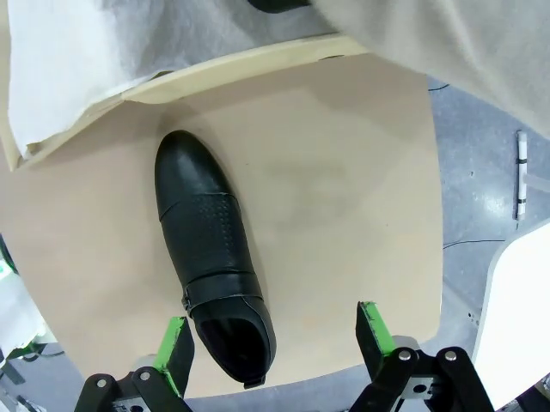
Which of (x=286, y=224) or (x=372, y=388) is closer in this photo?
(x=372, y=388)

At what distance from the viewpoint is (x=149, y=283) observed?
38.5 cm

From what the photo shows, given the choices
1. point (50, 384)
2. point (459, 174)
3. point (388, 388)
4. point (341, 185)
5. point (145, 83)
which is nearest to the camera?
point (388, 388)

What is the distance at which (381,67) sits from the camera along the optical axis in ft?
0.889

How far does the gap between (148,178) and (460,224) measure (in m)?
1.296

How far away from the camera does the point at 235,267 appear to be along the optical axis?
0.289 m

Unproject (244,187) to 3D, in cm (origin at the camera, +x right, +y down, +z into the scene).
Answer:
(-2.4, -3.0, 32.9)

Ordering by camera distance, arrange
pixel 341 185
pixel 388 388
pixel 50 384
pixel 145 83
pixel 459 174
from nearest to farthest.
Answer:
pixel 388 388 < pixel 145 83 < pixel 341 185 < pixel 459 174 < pixel 50 384

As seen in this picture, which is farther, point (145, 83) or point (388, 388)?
point (145, 83)

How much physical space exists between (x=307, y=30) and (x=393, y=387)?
0.294 metres

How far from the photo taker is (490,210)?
1149 millimetres

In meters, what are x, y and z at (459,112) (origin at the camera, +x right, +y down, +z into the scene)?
(0.764, -0.410, 1.038)

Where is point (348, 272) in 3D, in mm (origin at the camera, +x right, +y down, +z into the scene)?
(94, 65, 348)

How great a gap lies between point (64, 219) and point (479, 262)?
1.551 metres

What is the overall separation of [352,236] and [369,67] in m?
0.178

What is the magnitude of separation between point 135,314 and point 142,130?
257mm

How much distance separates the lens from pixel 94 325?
419 mm

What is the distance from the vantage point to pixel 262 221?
340 mm

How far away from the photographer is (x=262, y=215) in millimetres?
337

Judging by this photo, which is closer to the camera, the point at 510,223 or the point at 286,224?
the point at 286,224

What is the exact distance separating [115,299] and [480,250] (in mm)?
1448

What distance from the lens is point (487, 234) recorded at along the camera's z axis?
1.182 metres

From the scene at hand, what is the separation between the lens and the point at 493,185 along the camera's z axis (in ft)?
3.652
